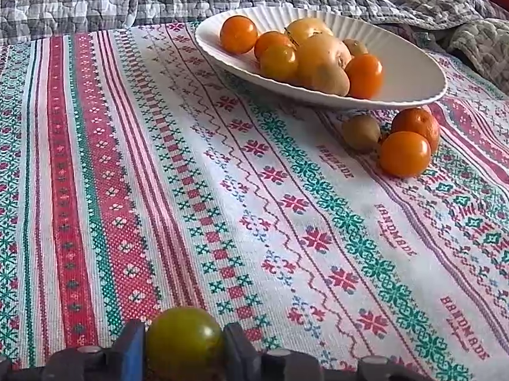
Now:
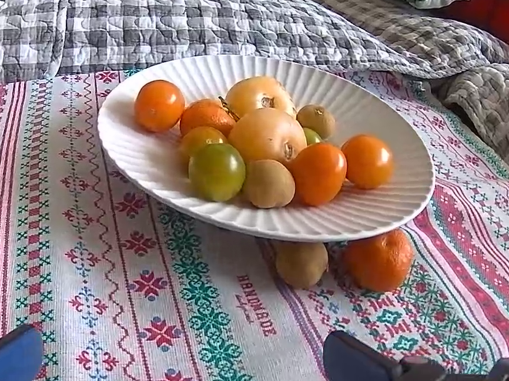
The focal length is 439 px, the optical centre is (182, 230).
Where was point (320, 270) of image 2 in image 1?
[376, 136]
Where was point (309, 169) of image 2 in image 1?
[357, 72]
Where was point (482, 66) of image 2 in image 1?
[476, 19]
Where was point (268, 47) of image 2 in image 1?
[302, 5]
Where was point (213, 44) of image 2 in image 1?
[259, 2]
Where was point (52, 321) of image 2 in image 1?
[194, 164]
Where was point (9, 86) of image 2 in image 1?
[92, 34]
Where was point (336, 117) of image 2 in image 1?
[368, 48]
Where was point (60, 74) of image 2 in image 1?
[135, 25]
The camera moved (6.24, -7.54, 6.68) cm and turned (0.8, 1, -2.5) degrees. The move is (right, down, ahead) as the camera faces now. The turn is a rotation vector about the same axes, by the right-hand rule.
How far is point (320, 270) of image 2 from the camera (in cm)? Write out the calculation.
Match in image 1: (376, 136)
Lens distortion: too large to triangulate
Depth by eye ≈ 21.3 cm
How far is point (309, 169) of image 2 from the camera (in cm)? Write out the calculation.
Match in image 1: (357, 72)
Lens distortion: too large to triangulate
Depth by eye ≈ 22.8 cm
